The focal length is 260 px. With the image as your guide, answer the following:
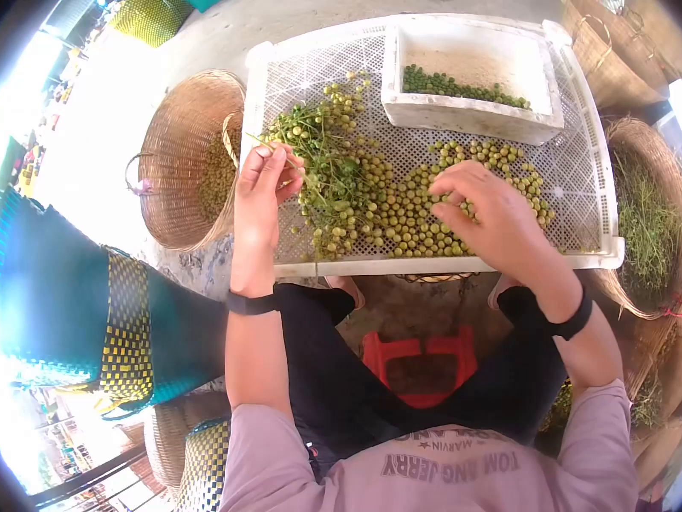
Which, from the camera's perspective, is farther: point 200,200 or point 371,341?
point 200,200

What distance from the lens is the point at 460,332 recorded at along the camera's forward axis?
82.2 cm

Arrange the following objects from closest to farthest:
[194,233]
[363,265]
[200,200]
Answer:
[363,265], [194,233], [200,200]

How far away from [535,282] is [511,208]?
0.075 meters

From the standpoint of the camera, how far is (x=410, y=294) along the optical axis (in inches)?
35.41

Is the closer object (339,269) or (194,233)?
(339,269)

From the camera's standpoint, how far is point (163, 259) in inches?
54.21

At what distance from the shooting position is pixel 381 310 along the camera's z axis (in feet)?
3.101

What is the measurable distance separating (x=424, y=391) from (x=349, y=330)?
1.255 ft

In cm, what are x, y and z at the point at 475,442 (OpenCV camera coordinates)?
(15.3, 21.6, 21.7)

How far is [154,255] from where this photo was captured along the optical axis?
136.1 cm

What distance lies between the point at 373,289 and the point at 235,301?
0.703 m

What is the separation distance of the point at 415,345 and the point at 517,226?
683 millimetres

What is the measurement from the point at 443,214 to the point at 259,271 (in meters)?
0.209

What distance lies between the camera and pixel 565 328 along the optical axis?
18.5 centimetres

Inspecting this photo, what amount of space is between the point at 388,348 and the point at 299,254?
478 millimetres

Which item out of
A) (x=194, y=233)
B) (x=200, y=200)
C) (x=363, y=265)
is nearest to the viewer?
(x=363, y=265)

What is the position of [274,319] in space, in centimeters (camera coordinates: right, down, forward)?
(-8.5, 7.9, 31.7)

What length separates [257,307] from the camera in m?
0.522

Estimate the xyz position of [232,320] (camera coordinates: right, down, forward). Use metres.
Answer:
(-0.132, 0.076, 0.293)

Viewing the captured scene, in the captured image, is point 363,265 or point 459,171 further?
point 363,265

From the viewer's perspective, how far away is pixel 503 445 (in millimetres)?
200

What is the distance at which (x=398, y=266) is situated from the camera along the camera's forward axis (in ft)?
1.466
